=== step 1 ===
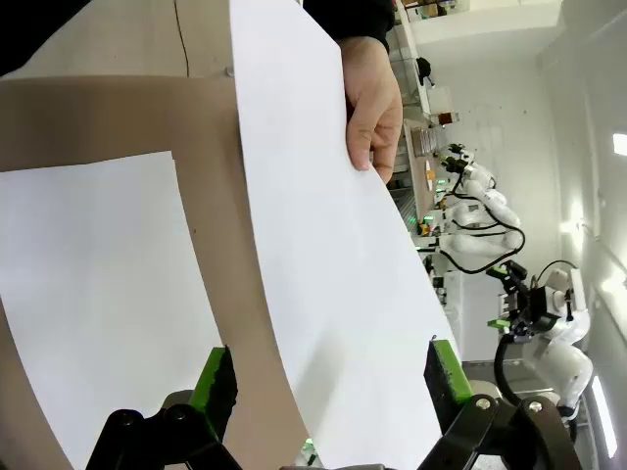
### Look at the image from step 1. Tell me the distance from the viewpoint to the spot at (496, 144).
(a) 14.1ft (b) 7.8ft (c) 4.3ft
a

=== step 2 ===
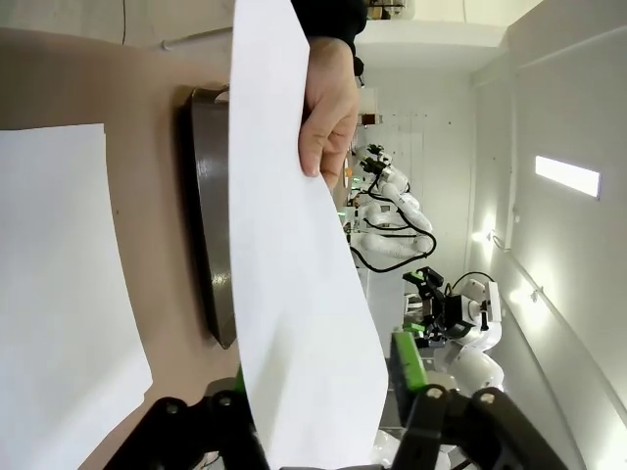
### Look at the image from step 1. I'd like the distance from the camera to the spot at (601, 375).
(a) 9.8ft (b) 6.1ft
a

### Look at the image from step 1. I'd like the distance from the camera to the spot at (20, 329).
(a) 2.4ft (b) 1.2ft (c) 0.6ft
c

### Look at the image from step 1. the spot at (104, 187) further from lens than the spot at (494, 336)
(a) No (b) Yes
a

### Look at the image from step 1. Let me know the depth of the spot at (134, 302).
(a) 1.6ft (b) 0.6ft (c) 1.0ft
c

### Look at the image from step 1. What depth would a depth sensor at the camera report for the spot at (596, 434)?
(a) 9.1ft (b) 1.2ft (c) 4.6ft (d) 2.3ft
a

